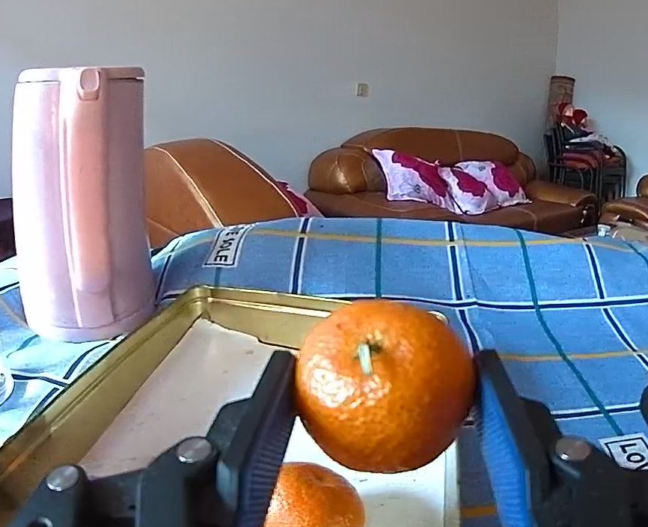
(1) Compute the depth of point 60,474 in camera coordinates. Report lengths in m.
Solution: The depth of point 60,474 is 0.071 m.
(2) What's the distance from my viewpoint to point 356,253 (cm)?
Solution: Relative to the camera, point 356,253 sits at a depth of 45.7 cm.
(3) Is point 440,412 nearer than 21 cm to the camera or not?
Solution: Yes
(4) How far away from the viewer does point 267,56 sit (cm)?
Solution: The distance between the lens and point 267,56 is 247.8 cm.
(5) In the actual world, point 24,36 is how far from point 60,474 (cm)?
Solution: Point 24,36 and point 60,474 sit about 247.2 cm from each other.
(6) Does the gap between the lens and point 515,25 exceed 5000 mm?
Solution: No
